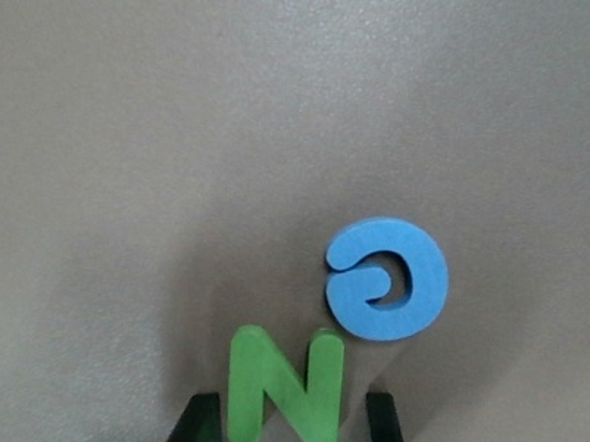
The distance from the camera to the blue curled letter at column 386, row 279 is 14.2 centimetres.
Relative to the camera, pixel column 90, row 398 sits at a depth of 15.8 centimetres.
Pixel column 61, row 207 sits 15.4 centimetres from the camera.
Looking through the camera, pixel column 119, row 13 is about 14.8 centimetres away.
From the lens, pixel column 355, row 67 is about 14.5 centimetres away.
